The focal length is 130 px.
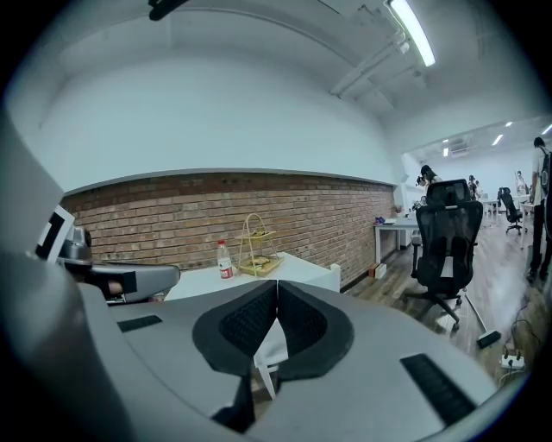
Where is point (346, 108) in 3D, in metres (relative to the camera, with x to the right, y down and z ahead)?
(1.056, -1.701, 1.496)

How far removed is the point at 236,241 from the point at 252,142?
77.0 cm

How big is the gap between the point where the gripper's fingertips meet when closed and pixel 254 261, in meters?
0.722

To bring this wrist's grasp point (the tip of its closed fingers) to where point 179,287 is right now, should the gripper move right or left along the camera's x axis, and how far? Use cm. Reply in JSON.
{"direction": "left", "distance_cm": 51.6}

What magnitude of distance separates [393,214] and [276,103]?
2887 millimetres

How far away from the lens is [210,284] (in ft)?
2.010

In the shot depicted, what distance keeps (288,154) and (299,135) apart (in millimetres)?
273

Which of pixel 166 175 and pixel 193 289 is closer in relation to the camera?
pixel 193 289

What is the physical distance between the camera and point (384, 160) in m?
1.869

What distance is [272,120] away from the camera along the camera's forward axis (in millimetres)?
984

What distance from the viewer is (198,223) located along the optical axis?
855mm

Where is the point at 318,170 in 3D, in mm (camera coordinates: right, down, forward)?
(390, -461, 1154)

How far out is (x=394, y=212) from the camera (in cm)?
218.8

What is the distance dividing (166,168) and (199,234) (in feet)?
1.648

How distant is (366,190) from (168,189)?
2375 mm

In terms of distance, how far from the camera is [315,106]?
1.215 metres

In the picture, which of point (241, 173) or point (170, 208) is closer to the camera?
point (170, 208)

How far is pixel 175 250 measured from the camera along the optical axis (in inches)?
30.55

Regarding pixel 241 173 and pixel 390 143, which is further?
pixel 390 143

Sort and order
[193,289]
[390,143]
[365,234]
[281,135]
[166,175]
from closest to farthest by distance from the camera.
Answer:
[193,289] → [166,175] → [281,135] → [365,234] → [390,143]

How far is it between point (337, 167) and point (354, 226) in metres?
0.806

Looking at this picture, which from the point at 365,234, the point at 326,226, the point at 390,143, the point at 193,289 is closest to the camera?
the point at 193,289

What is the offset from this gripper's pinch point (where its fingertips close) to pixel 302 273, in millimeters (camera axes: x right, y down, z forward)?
(140, 231, 550)

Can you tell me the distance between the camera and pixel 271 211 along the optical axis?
1.089 metres

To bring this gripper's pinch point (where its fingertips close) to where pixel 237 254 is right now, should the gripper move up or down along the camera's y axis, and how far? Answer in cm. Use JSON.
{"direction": "down", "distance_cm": 21.2}

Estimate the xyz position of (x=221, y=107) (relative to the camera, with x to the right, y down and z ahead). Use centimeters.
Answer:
(-44.5, -89.2, 80.2)

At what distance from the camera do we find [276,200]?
111.2cm
